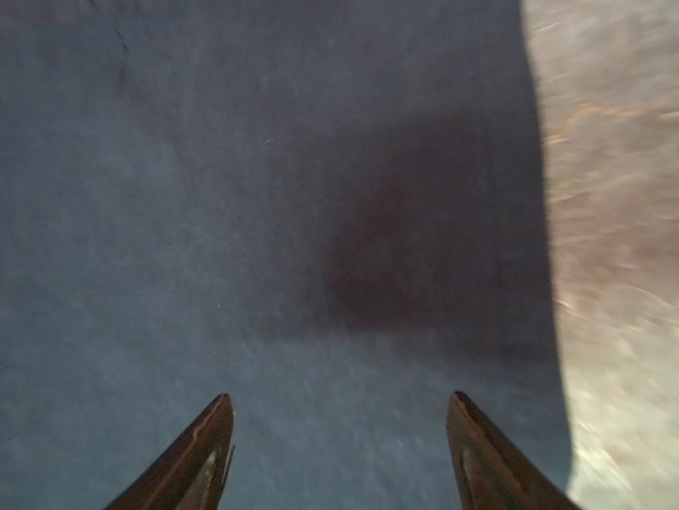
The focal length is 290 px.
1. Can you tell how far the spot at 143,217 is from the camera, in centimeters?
Roughly 16.2 cm from the viewpoint.
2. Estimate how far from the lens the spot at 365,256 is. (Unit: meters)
Somewhere near 0.144 m.
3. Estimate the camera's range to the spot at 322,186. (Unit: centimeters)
14.8 cm, roughly.
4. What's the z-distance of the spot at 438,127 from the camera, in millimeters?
The spot at 438,127 sits about 140 mm away.
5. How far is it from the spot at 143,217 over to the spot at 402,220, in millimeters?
Roughly 145 mm in a straight line.
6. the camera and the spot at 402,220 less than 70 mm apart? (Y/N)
N
